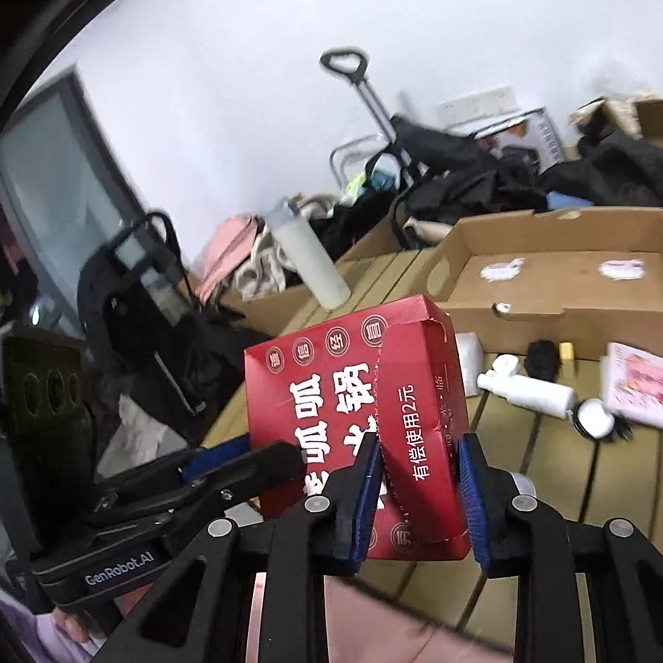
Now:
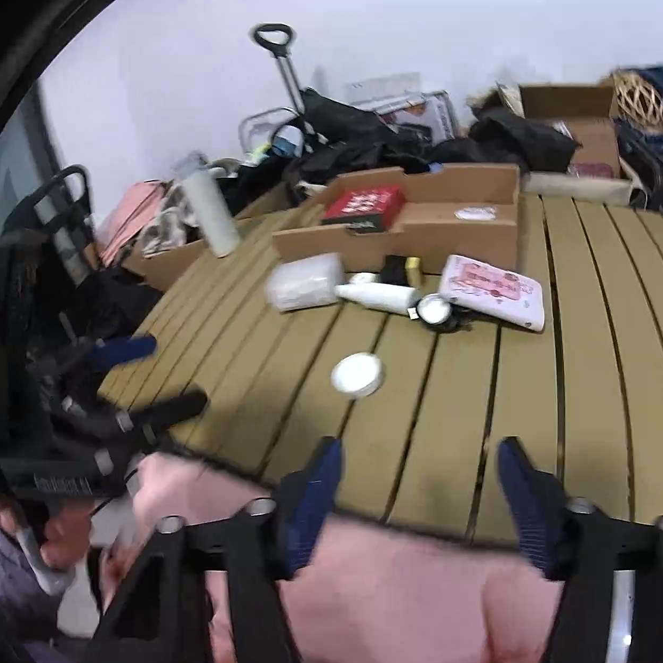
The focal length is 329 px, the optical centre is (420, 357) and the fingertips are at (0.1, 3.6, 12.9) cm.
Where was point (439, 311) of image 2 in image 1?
[601, 422]
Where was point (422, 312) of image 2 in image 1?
[582, 419]
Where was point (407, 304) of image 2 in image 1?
[565, 409]
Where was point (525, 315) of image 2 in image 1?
out of view
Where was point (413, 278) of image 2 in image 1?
[568, 370]
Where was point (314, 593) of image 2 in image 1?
out of view
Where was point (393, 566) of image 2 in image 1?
out of view
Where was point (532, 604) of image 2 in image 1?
out of view
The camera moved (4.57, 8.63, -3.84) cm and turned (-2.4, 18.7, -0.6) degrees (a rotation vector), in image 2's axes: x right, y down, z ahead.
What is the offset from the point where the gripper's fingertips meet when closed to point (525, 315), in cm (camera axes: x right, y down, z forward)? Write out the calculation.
Match in image 1: out of view, so can't triangulate
Depth by eye ~ 29.3 cm
Right of the camera ~ 9.7 cm
Down from the camera ~ -3.9 cm
Offset = (right, down, depth) - fingertips = (9.7, -3.9, 29.3) - (0.1, 3.6, 12.9) = (9.6, -7.5, 16.4) cm
If I closed now, would that point be between the fingertips? no
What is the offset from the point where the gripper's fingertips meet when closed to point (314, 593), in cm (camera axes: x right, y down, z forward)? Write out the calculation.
Match in image 1: out of view, so can't triangulate
Depth by eye ~ 16.6 cm
Right of the camera ~ -6.9 cm
Down from the camera ~ 15.5 cm
Offset = (right, down, depth) - fingertips = (-6.9, 15.5, 16.6) - (0.1, 3.6, 12.9) = (-7.0, 11.9, 3.7) cm
If I closed now, would that point be between the fingertips? no
